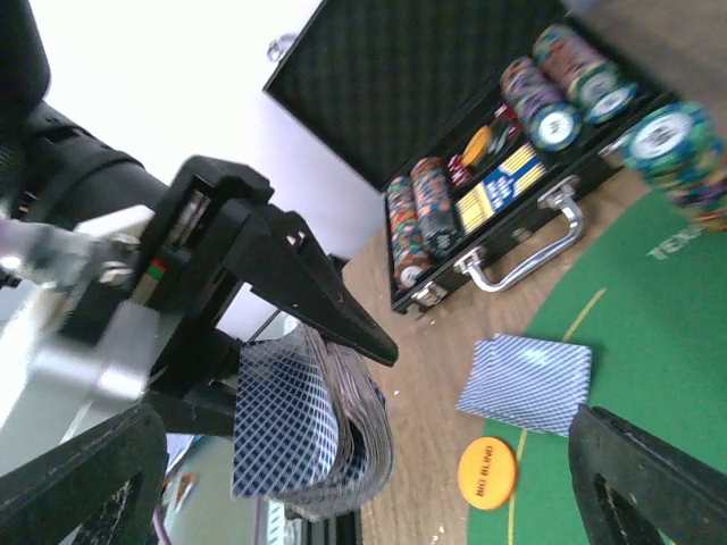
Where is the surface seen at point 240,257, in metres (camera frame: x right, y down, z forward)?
(-0.040, -0.005, 0.145)

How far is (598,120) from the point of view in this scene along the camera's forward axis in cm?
36.0

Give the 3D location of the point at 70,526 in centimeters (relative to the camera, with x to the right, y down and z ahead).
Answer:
(-4.2, 3.7, 6.4)

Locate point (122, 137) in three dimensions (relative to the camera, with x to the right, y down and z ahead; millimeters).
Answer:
(-335, -188, 615)

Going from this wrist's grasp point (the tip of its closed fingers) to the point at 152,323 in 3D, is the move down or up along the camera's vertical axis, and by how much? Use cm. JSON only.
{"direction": "up", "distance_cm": 2.1}

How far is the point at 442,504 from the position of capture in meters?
0.34

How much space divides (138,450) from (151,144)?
637mm

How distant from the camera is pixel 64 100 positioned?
1.900ft

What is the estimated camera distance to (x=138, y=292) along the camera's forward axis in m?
0.15

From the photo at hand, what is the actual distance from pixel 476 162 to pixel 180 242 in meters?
0.41

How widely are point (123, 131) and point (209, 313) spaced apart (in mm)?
536

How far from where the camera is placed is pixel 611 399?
27.1cm

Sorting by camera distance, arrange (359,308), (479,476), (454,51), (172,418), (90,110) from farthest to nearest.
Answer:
(90,110) > (454,51) > (479,476) > (359,308) > (172,418)

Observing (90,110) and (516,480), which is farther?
(90,110)

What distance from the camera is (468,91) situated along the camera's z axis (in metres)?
0.53

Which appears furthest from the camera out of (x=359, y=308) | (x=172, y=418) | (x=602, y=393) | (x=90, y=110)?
(x=90, y=110)

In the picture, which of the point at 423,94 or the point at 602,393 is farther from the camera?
the point at 423,94

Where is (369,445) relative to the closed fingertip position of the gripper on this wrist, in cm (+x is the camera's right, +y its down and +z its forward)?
(0.1, 1.8, 4.0)

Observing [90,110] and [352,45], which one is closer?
[352,45]

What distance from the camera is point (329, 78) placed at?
21.29 inches

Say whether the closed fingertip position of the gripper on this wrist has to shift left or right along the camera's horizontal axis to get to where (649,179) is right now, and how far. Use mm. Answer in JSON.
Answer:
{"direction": "right", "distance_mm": 158}

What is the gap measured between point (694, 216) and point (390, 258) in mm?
298

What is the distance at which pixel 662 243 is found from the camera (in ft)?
0.96

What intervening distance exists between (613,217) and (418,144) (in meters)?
0.29

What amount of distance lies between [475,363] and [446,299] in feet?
0.30

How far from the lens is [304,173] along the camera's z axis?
666 mm

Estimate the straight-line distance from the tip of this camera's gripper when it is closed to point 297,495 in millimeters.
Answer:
58
